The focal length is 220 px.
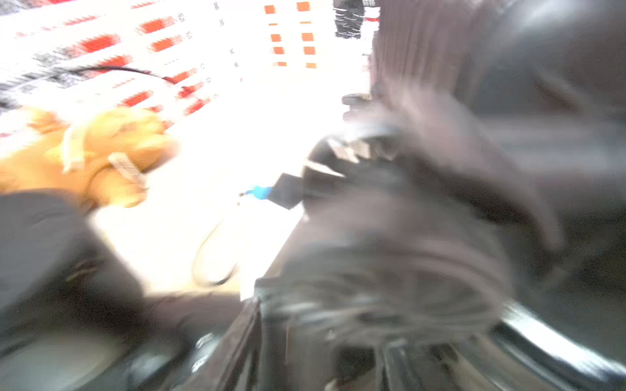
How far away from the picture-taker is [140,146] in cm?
39.3

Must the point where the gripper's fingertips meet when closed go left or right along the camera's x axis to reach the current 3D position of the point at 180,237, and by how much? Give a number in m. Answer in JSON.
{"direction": "left", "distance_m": 0.184}

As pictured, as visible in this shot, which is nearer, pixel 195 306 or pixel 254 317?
pixel 254 317

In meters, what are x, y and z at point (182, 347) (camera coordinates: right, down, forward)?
(-0.073, 0.082, 0.124)

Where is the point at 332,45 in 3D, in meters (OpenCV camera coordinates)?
(0.059, -0.393, 0.623)

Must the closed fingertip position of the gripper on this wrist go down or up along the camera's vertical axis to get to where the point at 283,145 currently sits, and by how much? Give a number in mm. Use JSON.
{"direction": "up", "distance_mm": 139}

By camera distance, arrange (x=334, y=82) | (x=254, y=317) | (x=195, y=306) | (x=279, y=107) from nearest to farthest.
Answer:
(x=254, y=317), (x=195, y=306), (x=279, y=107), (x=334, y=82)

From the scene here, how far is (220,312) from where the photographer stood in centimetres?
13.8

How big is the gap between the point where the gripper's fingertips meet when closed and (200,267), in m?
0.226

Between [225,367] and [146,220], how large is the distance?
1.156ft

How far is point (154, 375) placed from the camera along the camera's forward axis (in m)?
0.120

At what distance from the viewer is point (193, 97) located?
606 mm

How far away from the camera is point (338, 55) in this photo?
2.081 feet

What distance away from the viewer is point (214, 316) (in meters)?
0.135

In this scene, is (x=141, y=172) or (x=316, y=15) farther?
(x=316, y=15)

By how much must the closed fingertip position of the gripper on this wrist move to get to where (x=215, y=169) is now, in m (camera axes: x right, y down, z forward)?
(-0.181, -0.093, 0.315)

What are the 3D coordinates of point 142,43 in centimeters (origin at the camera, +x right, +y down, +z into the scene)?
(-37.7, -31.2, 48.6)

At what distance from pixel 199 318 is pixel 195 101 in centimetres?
62.5

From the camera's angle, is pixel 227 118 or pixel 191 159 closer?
pixel 191 159

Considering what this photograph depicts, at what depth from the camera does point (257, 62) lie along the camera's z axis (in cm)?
72.4

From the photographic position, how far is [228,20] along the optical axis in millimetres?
616

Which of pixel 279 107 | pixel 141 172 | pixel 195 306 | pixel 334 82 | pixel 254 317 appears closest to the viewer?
pixel 254 317

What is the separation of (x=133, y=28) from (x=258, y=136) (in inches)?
13.41

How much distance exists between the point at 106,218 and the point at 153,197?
7.3cm

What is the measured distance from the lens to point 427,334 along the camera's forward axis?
3.90 inches

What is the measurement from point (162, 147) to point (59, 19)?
26.1cm

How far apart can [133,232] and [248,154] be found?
0.215 metres
